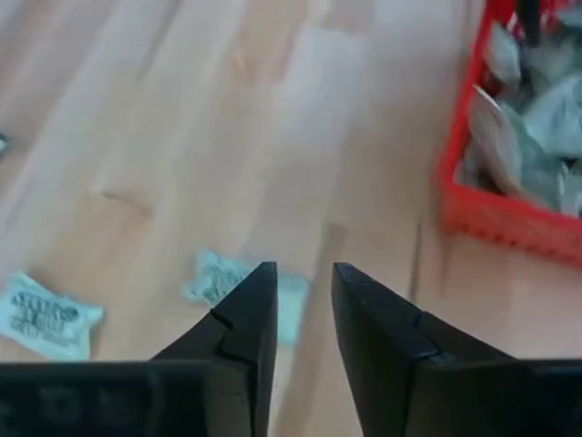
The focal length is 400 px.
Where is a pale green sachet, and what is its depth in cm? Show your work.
Location: (39, 317)
Opposite edges: (29, 348), (53, 294)
Size in the image = √((53 − 29)² + (348 − 294)²) = 59 px
Real size ≈ 2.6 cm
Distance from the camera = focal length × real size / size in the image = 400 × 2.6 / 59 = 17.6 cm
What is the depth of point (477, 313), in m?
0.171
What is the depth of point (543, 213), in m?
0.131
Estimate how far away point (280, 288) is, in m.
0.179
